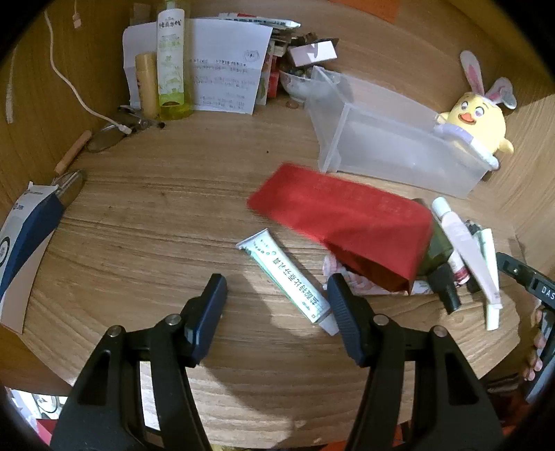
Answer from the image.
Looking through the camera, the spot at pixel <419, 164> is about 19.4 centimetres away.
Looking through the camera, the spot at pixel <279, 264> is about 13.1 centimetres away.
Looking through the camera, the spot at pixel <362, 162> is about 19.8 centimetres away.
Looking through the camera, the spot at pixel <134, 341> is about 6.0 centimetres away.
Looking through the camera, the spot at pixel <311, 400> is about 8.8 centimetres away.
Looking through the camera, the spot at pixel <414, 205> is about 11.5 centimetres away.
